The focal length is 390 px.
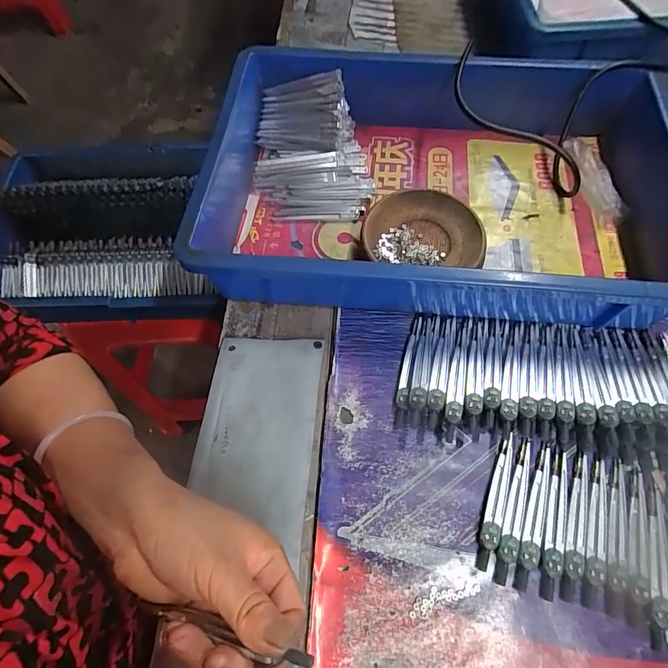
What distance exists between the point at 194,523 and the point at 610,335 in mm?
371

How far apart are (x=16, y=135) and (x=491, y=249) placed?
1916 millimetres

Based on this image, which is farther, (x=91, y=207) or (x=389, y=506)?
(x=91, y=207)

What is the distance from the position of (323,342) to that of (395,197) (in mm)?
162

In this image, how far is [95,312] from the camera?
0.547 metres

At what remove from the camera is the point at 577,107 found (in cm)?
44.4

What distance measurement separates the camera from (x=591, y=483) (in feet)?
0.966

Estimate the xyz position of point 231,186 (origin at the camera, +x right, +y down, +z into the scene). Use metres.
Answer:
(-0.109, -0.156, 0.444)

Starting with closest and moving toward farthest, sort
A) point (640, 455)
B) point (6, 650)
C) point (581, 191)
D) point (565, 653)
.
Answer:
point (6, 650)
point (565, 653)
point (640, 455)
point (581, 191)

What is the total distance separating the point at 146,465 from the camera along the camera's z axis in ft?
0.815

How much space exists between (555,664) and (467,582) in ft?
0.243

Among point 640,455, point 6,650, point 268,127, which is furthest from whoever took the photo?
point 268,127

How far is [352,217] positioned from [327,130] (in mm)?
100

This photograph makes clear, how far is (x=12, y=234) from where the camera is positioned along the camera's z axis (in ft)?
1.990

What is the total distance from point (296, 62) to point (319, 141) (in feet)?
0.275

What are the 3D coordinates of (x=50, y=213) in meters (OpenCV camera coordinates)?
(-0.416, -0.174, 0.612)

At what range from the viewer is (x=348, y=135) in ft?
1.510

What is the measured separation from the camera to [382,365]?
35.5cm

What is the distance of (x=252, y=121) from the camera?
1.499 feet

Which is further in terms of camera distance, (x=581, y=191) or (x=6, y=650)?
(x=581, y=191)

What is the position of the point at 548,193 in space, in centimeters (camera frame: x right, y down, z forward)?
(23.5, -15.1, 43.5)

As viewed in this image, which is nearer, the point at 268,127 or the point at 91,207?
the point at 268,127

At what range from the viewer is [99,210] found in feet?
2.019
